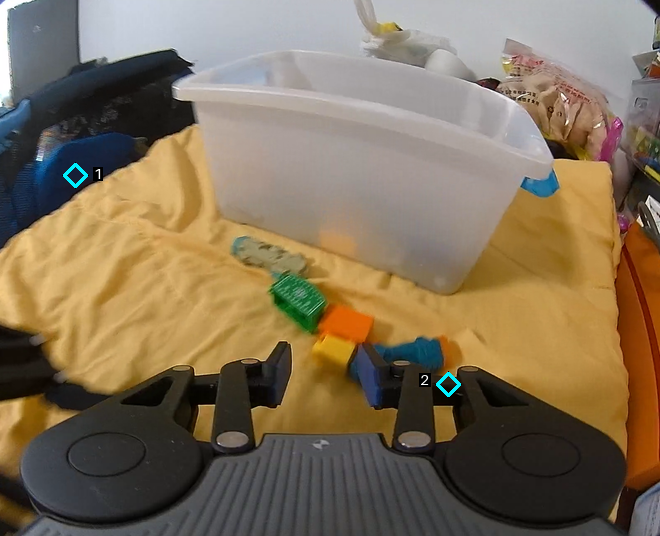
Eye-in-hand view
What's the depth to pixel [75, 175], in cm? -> That's 47.4 centimeters.
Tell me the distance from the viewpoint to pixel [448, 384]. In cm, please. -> It's about 8.7 centimeters away.
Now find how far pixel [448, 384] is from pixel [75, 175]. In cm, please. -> Somewhere around 73.8 centimeters.
